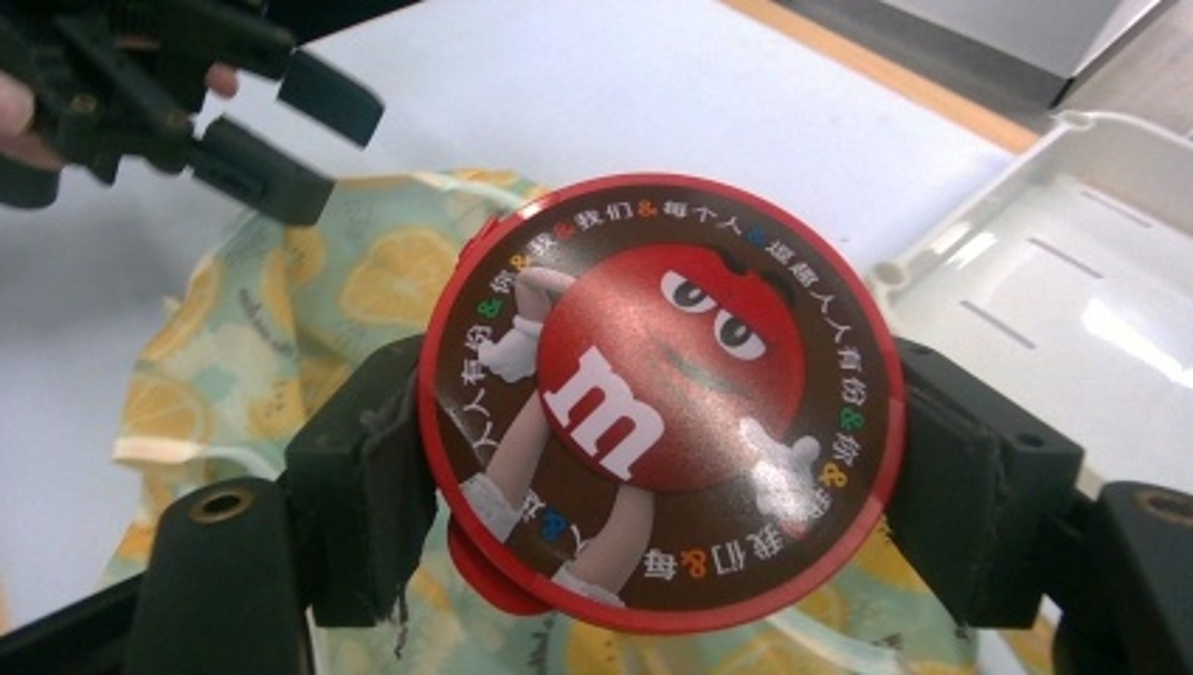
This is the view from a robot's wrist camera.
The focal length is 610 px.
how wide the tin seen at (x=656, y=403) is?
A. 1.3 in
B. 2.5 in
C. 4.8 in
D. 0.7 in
B. 2.5 in
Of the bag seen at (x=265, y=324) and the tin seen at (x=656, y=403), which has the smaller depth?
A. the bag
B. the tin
B. the tin
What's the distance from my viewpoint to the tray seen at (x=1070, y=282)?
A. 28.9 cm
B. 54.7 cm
A. 28.9 cm
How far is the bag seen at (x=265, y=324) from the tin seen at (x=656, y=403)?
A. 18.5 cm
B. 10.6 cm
A. 18.5 cm
